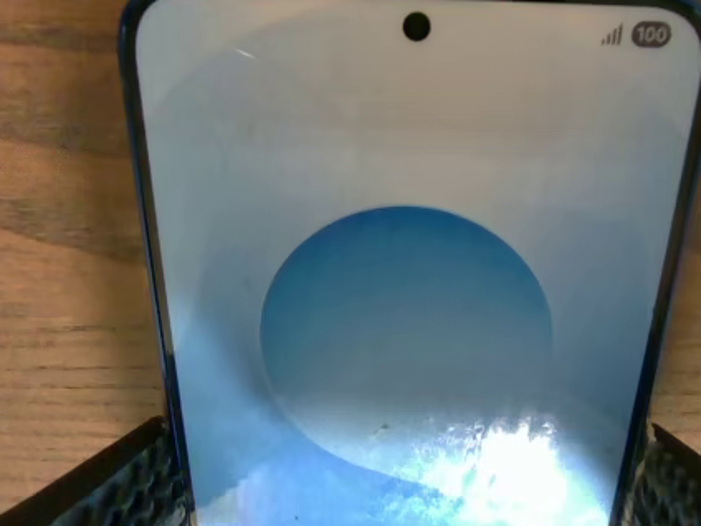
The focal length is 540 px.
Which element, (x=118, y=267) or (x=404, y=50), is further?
(x=118, y=267)

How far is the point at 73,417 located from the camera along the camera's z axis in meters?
0.100

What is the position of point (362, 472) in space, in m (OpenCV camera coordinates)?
(0.002, 0.033, 0.085)

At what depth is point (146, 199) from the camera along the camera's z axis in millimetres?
74

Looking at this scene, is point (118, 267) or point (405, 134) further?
point (118, 267)

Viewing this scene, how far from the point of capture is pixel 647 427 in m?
0.086

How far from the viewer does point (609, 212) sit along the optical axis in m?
0.065

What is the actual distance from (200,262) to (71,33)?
0.117ft

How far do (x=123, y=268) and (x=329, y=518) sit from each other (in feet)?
0.172

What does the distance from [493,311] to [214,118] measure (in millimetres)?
44

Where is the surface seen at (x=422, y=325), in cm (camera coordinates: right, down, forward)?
(1.0, 0.9, 7.4)

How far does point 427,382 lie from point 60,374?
63 mm

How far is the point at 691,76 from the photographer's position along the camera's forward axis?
0.057 metres

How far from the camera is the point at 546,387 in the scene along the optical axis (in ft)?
0.249

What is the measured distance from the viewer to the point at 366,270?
0.073 metres

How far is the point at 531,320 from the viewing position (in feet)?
0.237

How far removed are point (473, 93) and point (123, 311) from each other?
0.214 ft

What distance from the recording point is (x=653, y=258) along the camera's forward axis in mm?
66

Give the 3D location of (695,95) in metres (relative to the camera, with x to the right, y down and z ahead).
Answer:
(0.040, -0.020, 0.058)

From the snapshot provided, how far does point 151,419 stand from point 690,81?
0.313 ft
